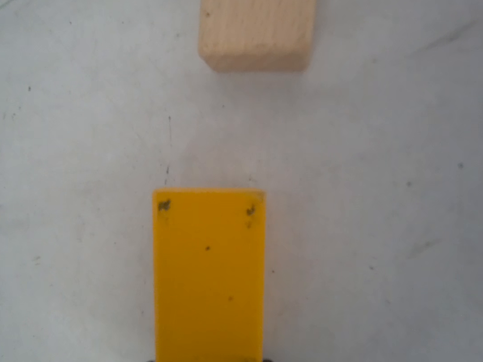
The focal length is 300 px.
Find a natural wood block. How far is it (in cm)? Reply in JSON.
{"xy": [257, 3], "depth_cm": 7.3}
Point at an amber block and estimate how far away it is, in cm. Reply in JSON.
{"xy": [210, 281], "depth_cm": 7.9}
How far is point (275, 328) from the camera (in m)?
0.094
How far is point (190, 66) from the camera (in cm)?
9.2
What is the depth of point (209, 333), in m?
0.080
